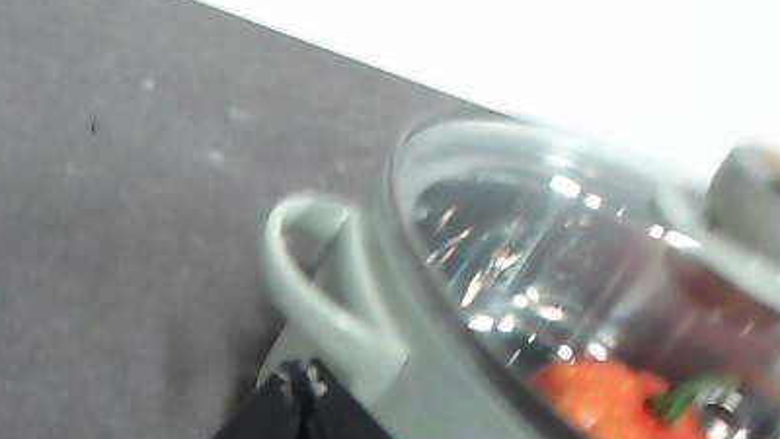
Is the gripper to the right or left of the lid in the image?
left
if the gripper shifts left, is it moving away from the metal-topped knob? (Y/N)
Y
From the metal-topped knob, is the lid down or up in the frame?
down
